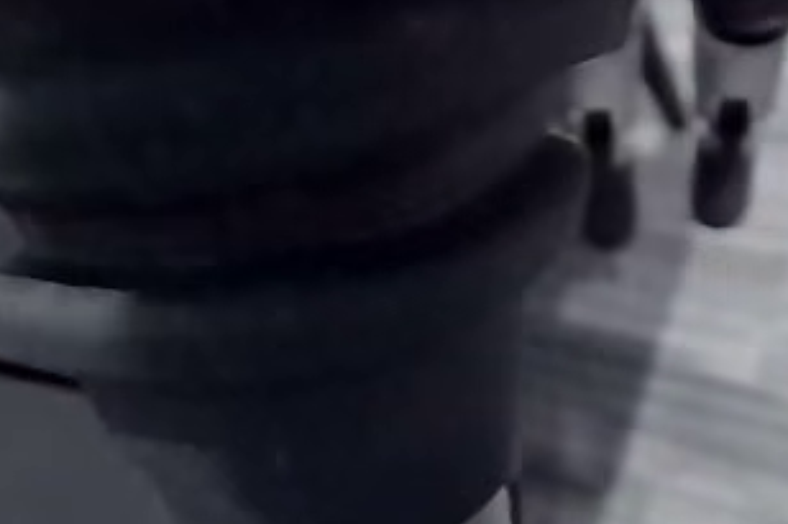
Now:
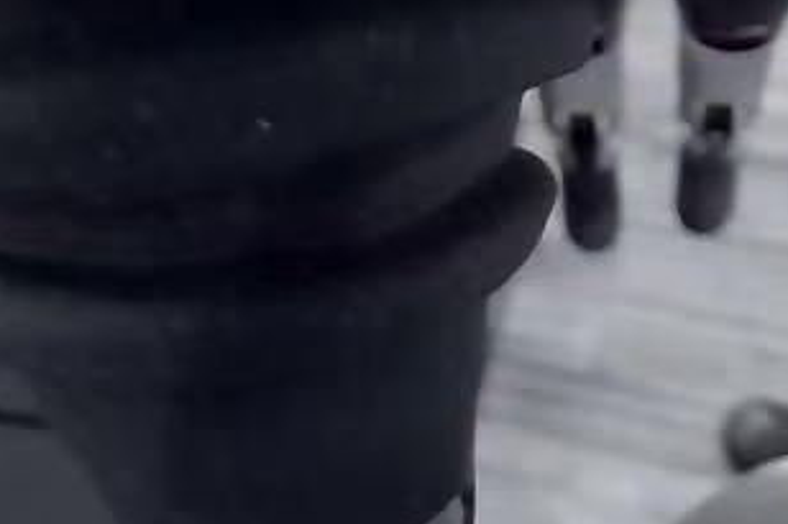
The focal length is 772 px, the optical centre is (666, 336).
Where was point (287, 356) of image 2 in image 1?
on the gripper
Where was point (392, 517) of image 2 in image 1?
on the gripper
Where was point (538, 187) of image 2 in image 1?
on the gripper
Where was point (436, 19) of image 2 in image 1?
on the gripper
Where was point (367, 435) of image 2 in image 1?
on the gripper
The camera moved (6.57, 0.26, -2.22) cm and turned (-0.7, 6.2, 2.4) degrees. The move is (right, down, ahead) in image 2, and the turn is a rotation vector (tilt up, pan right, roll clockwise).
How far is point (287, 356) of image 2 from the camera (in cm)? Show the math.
In image 1: it moves with the camera, so can't triangulate
Depth ≈ 5.2 cm
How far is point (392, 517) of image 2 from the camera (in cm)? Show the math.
In image 1: it moves with the camera, so can't triangulate
Depth ≈ 6.6 cm
